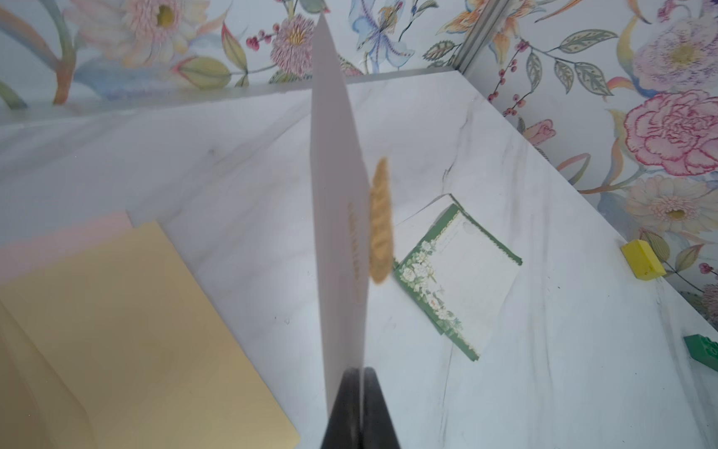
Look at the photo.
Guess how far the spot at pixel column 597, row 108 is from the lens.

56 cm

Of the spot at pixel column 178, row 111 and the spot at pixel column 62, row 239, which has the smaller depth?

the spot at pixel column 62, row 239

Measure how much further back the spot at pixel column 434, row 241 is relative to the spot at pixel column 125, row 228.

11 cm

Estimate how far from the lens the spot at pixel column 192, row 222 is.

28 cm

